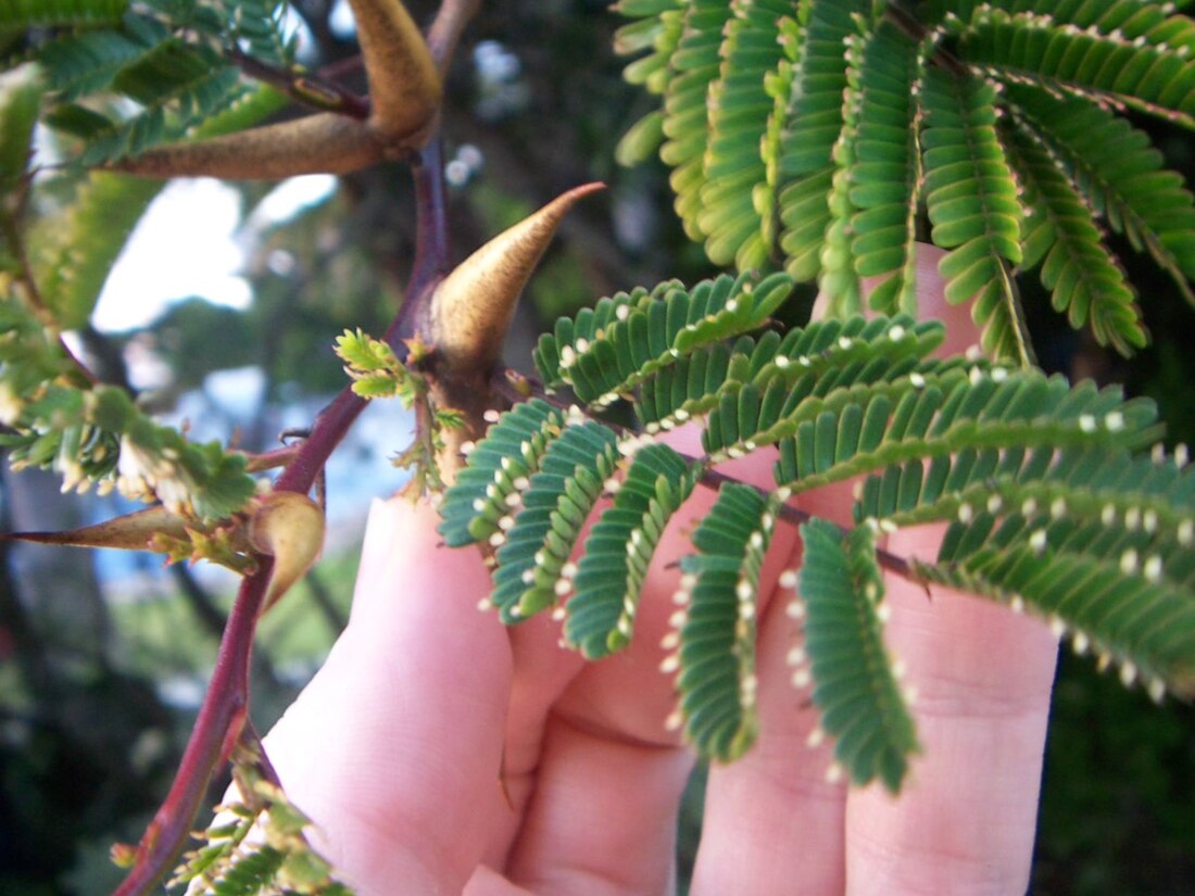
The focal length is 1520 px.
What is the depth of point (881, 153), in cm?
15.6
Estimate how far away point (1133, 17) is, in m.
0.159
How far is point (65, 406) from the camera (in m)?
0.119
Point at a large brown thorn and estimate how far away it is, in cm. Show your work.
Position in the image: (492, 290)
Opposite edges: (442, 374), (595, 183)
Apparent span = √((595 - 442)² + (374 - 183)²) = 245 px
Actual span ≈ 2.5 cm
Depth = focal length × actual span / apparent span = 1520 × 2.5 / 245 = 15.5 cm
